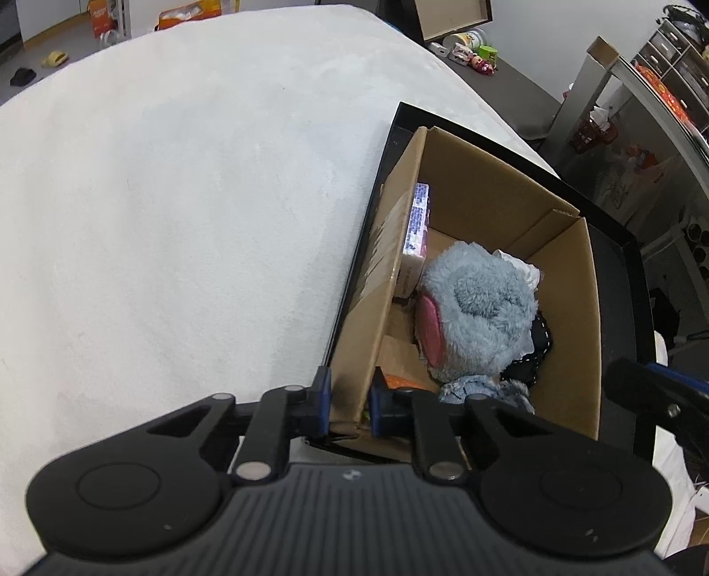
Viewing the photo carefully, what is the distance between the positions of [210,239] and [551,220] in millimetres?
268

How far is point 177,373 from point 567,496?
0.211m

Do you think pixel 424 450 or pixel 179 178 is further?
pixel 179 178

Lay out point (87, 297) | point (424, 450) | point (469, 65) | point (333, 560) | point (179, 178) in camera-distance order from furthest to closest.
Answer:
point (469, 65) > point (179, 178) > point (87, 297) > point (424, 450) > point (333, 560)

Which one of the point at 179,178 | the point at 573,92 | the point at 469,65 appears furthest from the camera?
the point at 469,65

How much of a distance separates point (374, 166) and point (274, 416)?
271mm

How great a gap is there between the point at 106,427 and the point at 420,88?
0.516 metres

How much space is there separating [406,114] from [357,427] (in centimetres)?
32.8

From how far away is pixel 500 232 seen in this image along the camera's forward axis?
259mm

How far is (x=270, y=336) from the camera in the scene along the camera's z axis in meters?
0.214

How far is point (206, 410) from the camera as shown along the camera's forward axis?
8.7cm

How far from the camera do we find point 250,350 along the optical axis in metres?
0.207

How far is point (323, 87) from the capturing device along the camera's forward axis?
0.344m

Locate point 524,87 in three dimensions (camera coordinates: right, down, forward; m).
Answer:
(0.437, -0.525, 0.626)

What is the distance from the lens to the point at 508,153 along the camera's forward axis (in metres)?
0.330

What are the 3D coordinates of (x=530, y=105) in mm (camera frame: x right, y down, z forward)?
(402, -427, 573)

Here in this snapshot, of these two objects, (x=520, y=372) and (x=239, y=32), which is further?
(x=239, y=32)

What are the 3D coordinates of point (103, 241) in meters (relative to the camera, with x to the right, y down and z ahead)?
(-0.199, -0.043, 0.207)

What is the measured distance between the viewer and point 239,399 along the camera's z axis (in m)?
0.193

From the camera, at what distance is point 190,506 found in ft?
0.149

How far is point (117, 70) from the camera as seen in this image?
293 millimetres

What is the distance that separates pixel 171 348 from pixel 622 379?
45.8 cm
